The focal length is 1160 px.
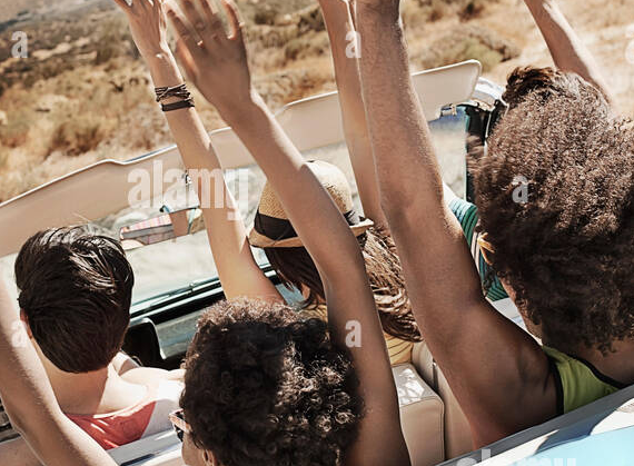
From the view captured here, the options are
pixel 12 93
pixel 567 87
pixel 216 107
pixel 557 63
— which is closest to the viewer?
pixel 216 107

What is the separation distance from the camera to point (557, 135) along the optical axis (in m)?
2.11

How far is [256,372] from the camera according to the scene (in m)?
1.93

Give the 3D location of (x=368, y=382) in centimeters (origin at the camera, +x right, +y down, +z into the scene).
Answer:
(9, 27, 210)

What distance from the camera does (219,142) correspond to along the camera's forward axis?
3.17m

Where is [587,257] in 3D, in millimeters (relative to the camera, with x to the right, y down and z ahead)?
(462, 42, 2060)

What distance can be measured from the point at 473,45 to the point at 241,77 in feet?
75.5

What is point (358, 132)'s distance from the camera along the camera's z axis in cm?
269

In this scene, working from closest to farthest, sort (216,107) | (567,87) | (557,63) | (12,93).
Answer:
(216,107) < (567,87) < (557,63) < (12,93)

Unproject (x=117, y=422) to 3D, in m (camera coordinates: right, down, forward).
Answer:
(-0.45, 0.43, 2.59)

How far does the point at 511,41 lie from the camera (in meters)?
25.1

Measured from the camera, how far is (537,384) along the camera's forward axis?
2.15m

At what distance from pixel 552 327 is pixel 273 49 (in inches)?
1057

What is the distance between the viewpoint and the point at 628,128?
220 cm

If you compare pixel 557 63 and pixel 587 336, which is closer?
pixel 587 336

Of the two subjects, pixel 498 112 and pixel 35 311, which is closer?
pixel 35 311

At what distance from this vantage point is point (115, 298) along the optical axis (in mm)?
2547

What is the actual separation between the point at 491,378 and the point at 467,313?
14 cm

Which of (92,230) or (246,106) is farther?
(92,230)

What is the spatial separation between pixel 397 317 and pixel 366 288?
0.59 meters

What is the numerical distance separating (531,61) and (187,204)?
2083 centimetres

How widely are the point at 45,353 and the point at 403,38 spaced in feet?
3.62

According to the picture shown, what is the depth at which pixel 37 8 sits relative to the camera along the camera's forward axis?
52.1 m
